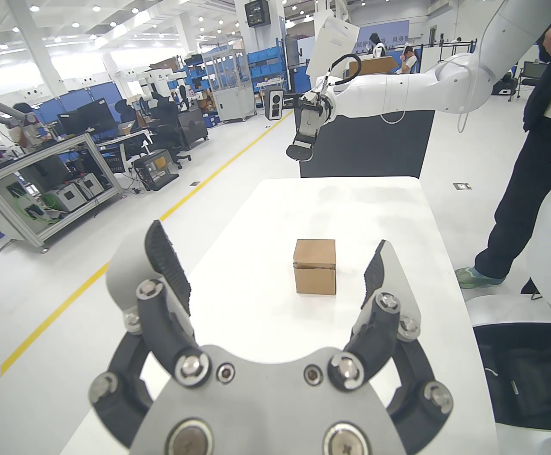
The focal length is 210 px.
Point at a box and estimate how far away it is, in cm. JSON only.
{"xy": [314, 260], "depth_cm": 38.1}
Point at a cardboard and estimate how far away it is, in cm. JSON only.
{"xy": [381, 65], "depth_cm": 100.6}
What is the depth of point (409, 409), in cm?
6.0
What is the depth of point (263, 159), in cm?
313.3
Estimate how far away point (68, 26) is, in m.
4.580
